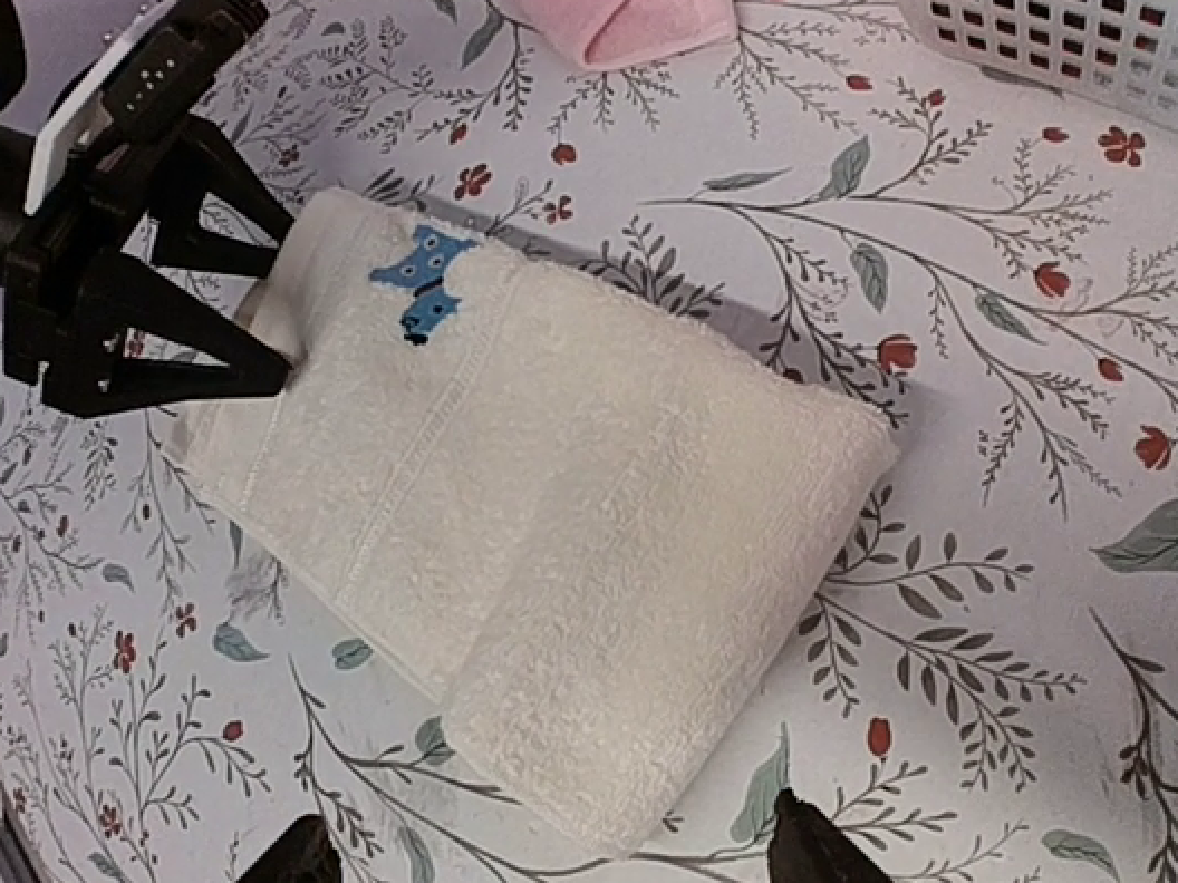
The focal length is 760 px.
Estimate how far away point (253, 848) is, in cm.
23.5
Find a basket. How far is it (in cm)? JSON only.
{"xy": [1130, 21], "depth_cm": 13.2}
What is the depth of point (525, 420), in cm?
21.9
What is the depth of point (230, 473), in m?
0.275
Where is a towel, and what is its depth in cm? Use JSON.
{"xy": [554, 493], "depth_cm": 20.6}
